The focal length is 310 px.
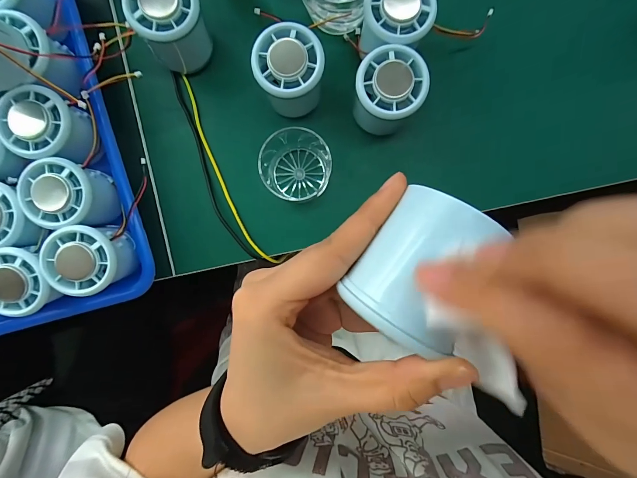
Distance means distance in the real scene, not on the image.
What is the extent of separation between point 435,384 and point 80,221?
282 mm

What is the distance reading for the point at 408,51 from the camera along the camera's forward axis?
246 mm

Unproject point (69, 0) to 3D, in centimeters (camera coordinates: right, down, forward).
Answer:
(-21.4, -20.4, 26.9)

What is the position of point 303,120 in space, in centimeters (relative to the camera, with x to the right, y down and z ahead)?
(-1.5, -11.9, 31.4)

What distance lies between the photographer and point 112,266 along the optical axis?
25.3cm

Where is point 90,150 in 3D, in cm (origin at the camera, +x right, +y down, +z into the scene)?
(-19.4, -7.5, 26.7)

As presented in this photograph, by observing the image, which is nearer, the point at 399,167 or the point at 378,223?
the point at 378,223

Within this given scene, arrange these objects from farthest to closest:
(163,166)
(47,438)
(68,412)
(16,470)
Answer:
(68,412) → (47,438) → (16,470) → (163,166)

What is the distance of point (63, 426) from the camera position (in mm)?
445

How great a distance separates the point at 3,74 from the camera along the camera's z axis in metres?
0.23

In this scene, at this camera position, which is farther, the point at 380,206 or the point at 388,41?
the point at 388,41

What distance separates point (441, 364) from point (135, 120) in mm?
331

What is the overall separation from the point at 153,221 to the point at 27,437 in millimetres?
375

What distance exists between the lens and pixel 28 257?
25.3 cm

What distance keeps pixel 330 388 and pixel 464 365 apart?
54 mm

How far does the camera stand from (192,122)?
30.4 centimetres

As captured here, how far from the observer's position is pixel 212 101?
308 millimetres

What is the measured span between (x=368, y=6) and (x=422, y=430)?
33.9 cm

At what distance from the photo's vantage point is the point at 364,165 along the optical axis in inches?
12.94

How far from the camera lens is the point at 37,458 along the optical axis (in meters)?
0.39

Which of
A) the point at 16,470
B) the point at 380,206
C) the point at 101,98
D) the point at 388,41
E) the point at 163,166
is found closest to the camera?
the point at 380,206

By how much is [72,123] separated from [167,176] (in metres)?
0.09
